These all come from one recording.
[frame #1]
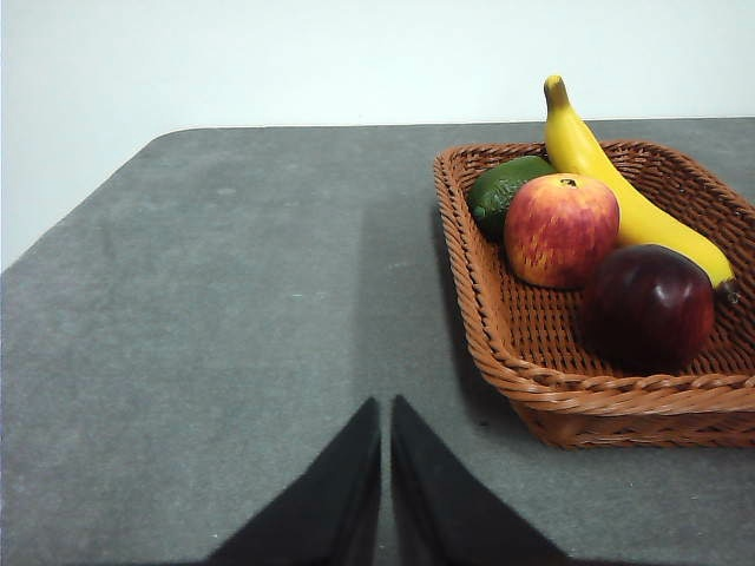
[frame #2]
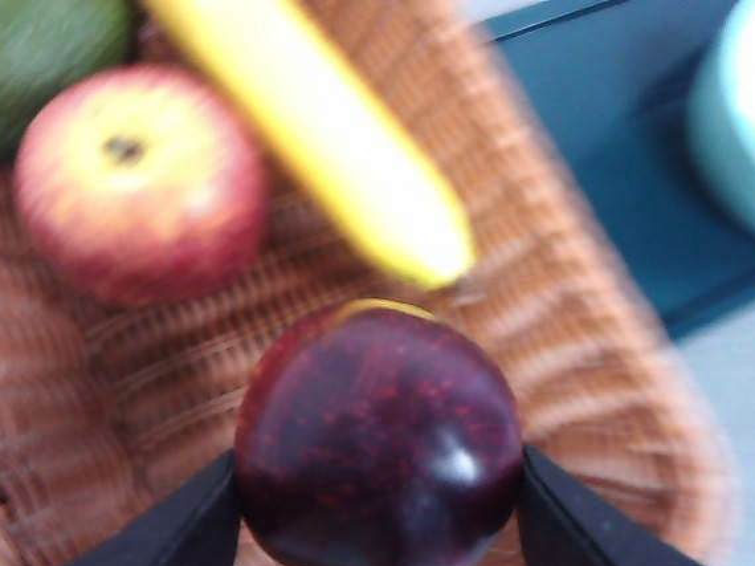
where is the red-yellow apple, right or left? Left.
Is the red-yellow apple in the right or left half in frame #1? Right.
